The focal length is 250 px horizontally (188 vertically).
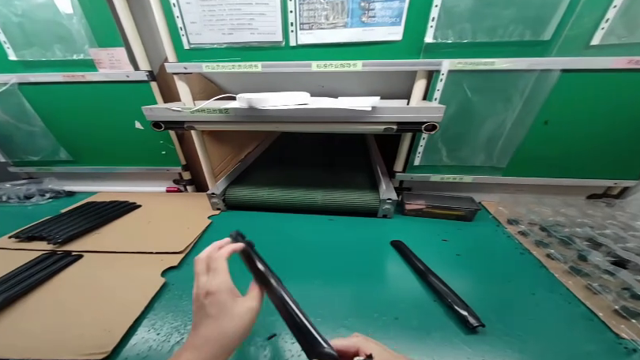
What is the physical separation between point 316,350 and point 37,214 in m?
1.135

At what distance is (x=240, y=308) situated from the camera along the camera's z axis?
23.6 centimetres

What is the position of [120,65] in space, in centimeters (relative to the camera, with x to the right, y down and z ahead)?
(-49.6, -37.1, 63.6)

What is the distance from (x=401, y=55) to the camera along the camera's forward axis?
1.945ft

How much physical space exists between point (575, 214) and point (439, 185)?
0.298 m

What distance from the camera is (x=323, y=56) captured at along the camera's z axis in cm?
59.8

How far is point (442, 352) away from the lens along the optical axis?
32.0 cm

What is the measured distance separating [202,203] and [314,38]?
0.622 metres

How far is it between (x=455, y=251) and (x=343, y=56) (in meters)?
0.614

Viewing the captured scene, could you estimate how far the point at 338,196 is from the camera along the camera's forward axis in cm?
64.8

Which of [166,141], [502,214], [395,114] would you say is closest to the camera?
[395,114]

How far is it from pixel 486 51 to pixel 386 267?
0.616 meters

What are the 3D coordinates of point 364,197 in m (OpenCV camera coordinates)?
(0.113, 0.067, 0.656)

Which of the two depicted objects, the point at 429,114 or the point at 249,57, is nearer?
the point at 429,114

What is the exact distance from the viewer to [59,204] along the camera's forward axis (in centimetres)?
81.2

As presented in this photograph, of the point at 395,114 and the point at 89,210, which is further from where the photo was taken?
the point at 89,210

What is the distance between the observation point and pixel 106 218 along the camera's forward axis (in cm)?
65.6

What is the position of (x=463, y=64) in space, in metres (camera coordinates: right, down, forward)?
(0.296, -0.313, 0.590)

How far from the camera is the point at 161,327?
1.107 ft

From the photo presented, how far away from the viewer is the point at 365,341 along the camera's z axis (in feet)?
0.627

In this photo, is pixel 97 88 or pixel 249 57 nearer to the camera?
pixel 249 57

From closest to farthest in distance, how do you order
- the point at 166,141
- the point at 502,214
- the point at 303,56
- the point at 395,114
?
the point at 395,114 → the point at 303,56 → the point at 502,214 → the point at 166,141

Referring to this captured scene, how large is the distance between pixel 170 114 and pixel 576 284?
902mm
